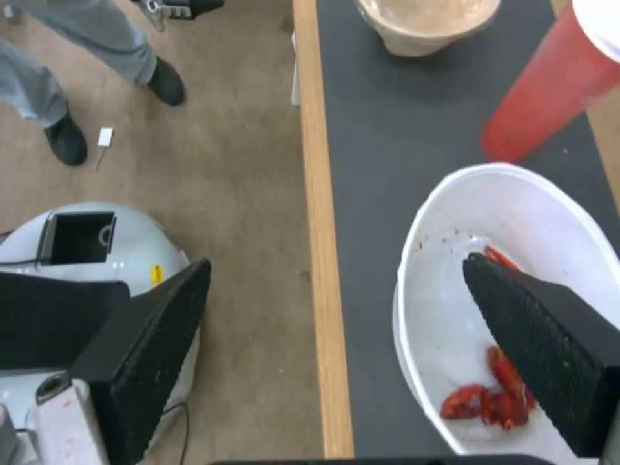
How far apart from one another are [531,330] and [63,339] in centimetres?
92.5

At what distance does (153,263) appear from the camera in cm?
89.0

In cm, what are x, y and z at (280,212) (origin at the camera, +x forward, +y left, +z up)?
(128.2, 12.4, 6.8)

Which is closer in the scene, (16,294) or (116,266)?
(16,294)

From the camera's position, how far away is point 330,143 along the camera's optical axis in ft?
1.392

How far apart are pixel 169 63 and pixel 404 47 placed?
118.1cm

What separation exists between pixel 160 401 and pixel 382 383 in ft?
1.034

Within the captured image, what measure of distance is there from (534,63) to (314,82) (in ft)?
0.852

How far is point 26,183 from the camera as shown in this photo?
3.877ft

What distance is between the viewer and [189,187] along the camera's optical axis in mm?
1247

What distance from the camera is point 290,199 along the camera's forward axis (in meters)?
1.300

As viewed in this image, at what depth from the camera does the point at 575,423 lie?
7.6 cm

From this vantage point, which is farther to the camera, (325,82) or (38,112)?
(38,112)

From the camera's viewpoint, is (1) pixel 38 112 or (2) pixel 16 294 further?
(1) pixel 38 112

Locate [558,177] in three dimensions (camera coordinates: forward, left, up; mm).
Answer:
(439, -351, 61)

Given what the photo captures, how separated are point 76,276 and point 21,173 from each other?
0.637 meters

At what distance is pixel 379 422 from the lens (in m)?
0.353

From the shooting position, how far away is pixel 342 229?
0.402m

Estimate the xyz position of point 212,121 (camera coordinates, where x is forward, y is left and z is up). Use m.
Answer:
(1.324, 0.416, 0.360)

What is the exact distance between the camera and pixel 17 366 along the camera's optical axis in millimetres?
681

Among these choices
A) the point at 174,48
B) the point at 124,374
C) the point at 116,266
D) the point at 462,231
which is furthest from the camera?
the point at 174,48

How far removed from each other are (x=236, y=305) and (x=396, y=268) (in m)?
0.907

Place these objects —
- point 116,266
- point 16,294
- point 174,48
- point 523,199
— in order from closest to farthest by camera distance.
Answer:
point 523,199, point 16,294, point 116,266, point 174,48
